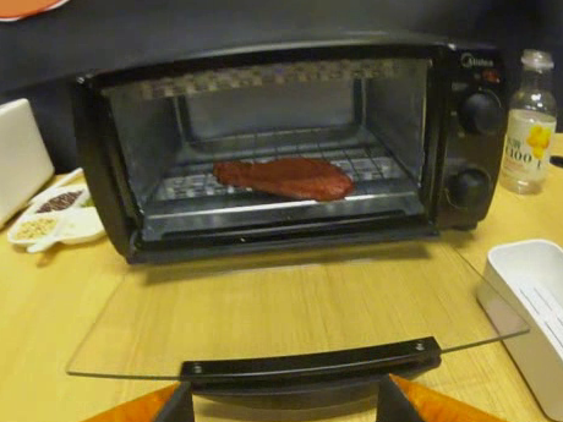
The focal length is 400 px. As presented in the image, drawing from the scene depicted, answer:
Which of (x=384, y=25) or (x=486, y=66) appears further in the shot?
(x=384, y=25)

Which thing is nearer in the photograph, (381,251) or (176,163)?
(381,251)

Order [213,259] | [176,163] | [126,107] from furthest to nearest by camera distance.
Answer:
[176,163] → [213,259] → [126,107]

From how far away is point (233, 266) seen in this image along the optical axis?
1.099 feet

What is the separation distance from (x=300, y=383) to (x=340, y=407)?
0.05 metres

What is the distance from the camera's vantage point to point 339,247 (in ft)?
1.10

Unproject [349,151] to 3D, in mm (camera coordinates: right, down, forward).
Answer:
(76, -76, 428)

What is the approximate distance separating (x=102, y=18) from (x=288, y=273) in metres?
0.56

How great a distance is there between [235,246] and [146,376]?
143 mm

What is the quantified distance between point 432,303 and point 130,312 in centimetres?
23.4

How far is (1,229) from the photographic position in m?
0.43

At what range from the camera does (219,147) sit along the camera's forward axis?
474mm

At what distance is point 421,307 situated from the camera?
0.867 ft

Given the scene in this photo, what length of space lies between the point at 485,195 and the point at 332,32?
447 mm

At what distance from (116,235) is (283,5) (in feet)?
1.64

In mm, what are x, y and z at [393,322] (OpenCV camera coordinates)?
(78, 88, 255)

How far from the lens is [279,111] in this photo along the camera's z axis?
0.48m

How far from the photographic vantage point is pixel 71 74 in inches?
22.14

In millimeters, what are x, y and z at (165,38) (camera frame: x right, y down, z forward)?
(-190, -323, 567)

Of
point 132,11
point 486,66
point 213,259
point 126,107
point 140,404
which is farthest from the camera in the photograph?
point 132,11

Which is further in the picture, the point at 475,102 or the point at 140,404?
the point at 475,102

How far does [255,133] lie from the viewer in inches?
19.29

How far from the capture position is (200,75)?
255 millimetres
